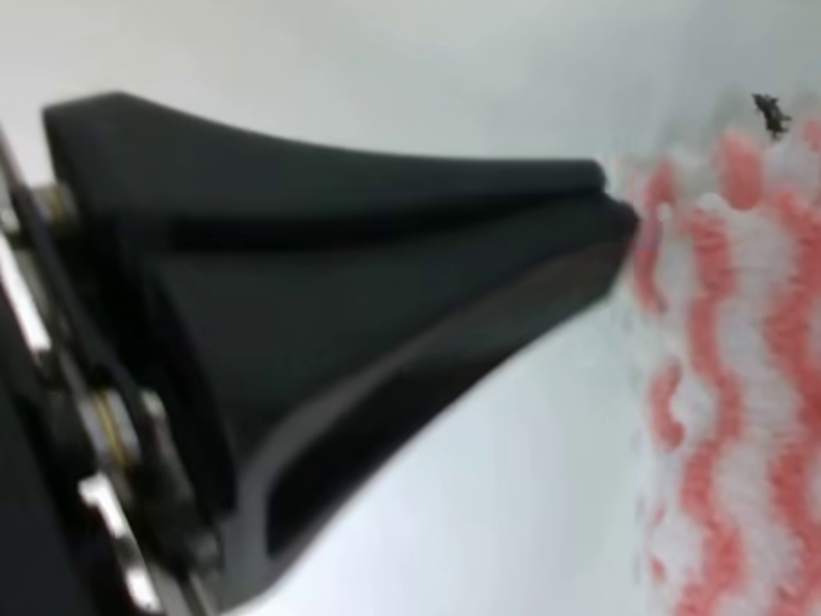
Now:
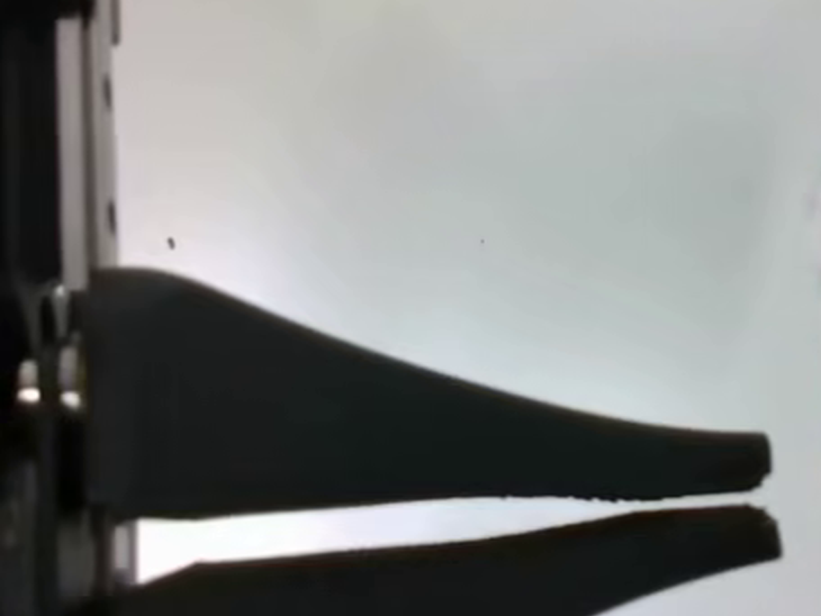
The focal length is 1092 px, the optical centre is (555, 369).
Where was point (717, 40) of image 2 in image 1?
[521, 28]
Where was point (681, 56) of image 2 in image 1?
[491, 42]
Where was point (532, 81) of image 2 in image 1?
[358, 65]
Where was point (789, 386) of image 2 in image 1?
[595, 347]
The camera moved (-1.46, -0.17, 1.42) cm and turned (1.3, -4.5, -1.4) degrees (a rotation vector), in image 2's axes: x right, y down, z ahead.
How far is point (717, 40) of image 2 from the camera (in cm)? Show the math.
Same point in image 1: (521, 28)
Lens distortion: small
Corrected for the turn = (521, 28) rotated by (-1.3, 4.5, 1.4) degrees = (615, 55)
Parallax in x = 615 - 717 = -102 px
Pixels from centre = 615 - 555 = 60 px
Depth = (focal length * move right - pixels from centre * move ahead) / parallax = (1092 * (-1.46) - 60 * 1.42) / (-102) = (-1594.32 - 85.2) / (-102) = -1679.52 / (-102) = 16.5 cm
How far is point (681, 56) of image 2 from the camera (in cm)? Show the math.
Same point in image 1: (491, 42)
Lens distortion: small
Corrected for the turn = (491, 42) rotated by (-1.3, 4.5, 1.4) degrees = (585, 69)
Parallax in x = 585 - 681 = -96 px
Pixels from centre = 585 - 555 = 30 px
Depth = (focal length * move right - pixels from centre * move ahead) / parallax = (1092 * (-1.46) - 30 * 1.42) / (-96) = (-1594.32 - 42.6) / (-96) = -1636.92 / (-96) = 17.1 cm
